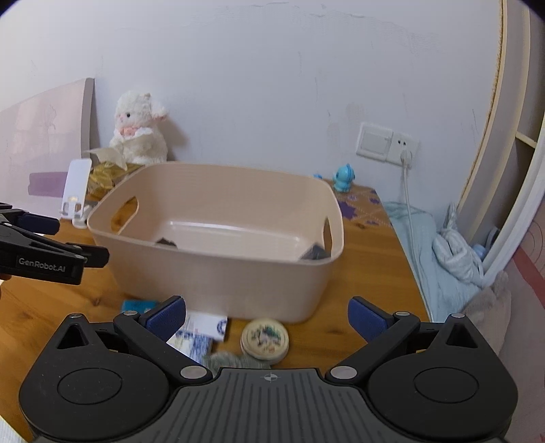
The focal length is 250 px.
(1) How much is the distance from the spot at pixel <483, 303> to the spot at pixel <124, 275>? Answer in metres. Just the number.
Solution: 0.622
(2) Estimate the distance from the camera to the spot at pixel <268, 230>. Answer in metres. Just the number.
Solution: 0.439
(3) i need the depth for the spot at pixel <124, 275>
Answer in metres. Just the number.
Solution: 0.267
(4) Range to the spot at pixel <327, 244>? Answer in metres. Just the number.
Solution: 0.328
